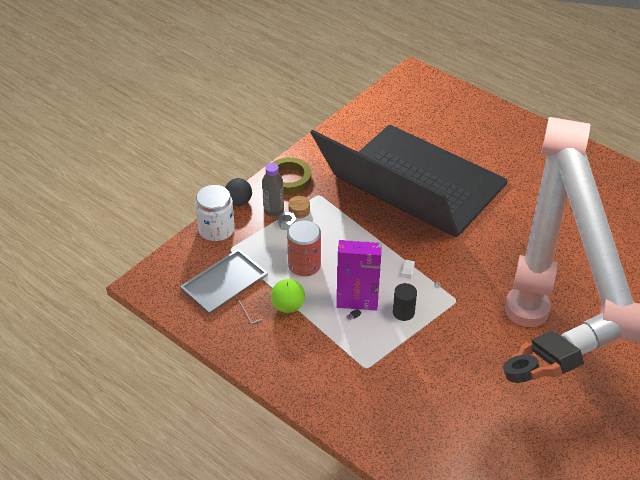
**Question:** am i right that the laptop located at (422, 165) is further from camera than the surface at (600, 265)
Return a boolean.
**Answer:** True

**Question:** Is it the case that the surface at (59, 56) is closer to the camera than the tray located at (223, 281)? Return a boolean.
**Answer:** False

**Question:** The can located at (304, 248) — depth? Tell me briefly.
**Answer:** Maybe 2.09 metres.

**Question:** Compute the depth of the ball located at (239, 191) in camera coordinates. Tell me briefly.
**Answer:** Roughly 2.28 metres.

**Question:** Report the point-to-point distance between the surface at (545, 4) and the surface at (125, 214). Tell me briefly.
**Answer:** Straight line: 2.17 metres.

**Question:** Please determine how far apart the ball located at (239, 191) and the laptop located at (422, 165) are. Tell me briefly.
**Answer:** Close to 0.47 metres.

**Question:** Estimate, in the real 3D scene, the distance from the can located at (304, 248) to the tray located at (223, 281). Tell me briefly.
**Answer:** It comes to 0.20 metres.

